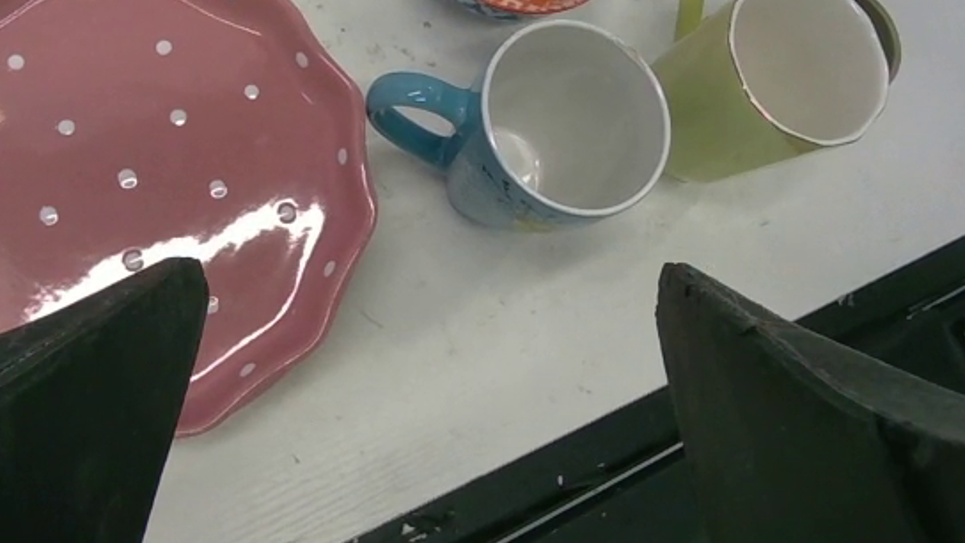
**Question:** If you covered the half of the photo that doesn't show the pink white-dotted scalloped plate at pixel (96, 119), which half would stay visible, left or right?
**Answer:** Left

**Question:** If something is placed just left of the pale-yellow mug at pixel (776, 71) in the picture, is it on the side of the pale-yellow mug at pixel (776, 71) that faces the light-blue mug at pixel (550, 158)?
**Answer:** Yes

**Question:** Is it untrue that the light-blue mug at pixel (550, 158) is not right of the pale-yellow mug at pixel (776, 71)?
**Answer:** No

**Question:** Cropping slivers off the image's upper edge, which object is lost sooner, the pale-yellow mug at pixel (776, 71) or the light-blue mug at pixel (550, 158)?
**Answer:** The pale-yellow mug

